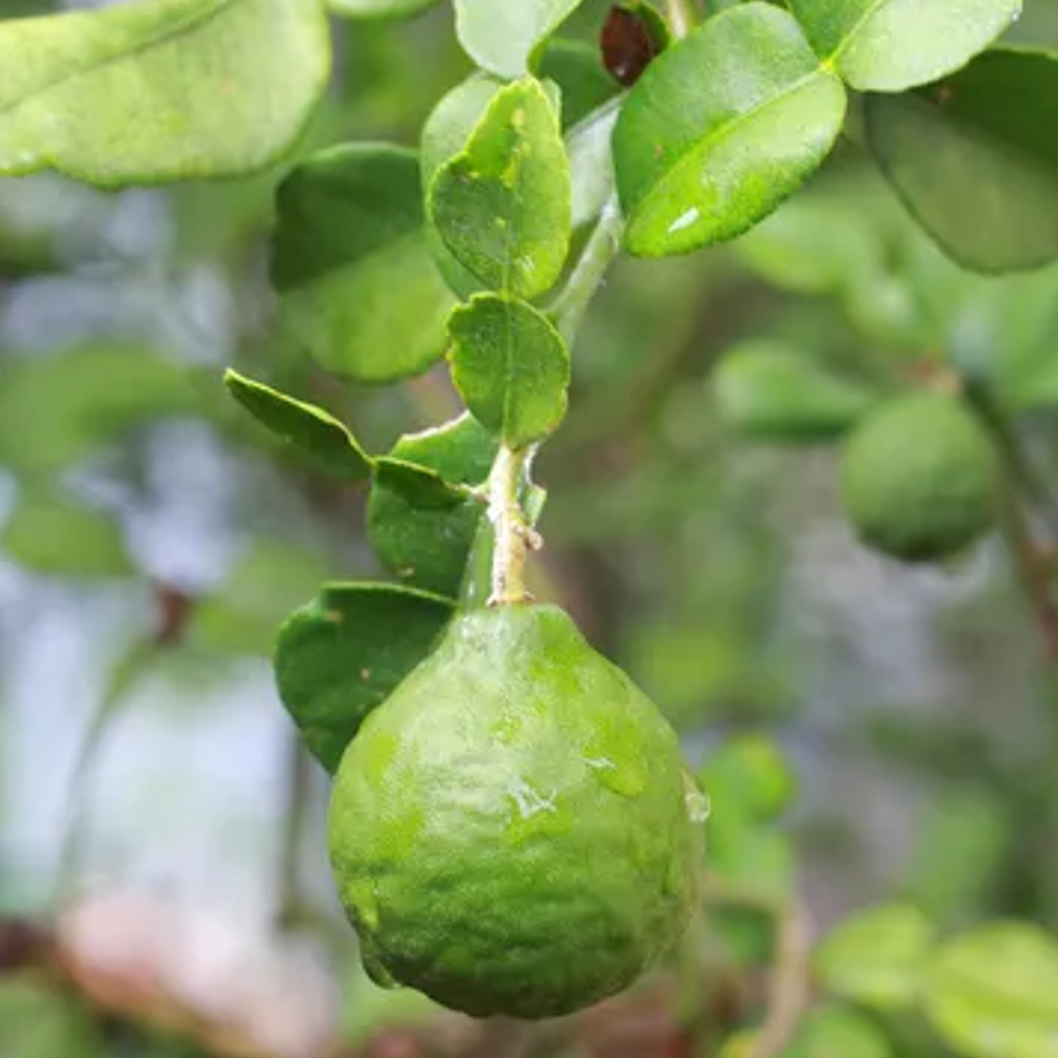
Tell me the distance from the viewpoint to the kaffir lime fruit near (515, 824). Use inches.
16.1in, roughly.

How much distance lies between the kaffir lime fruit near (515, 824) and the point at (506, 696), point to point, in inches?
Just about 0.7in.

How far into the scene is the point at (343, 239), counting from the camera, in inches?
Approximately 19.7in.

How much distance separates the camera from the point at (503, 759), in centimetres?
About 41.3cm.

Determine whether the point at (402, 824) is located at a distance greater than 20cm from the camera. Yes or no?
yes

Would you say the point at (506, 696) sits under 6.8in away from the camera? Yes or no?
no

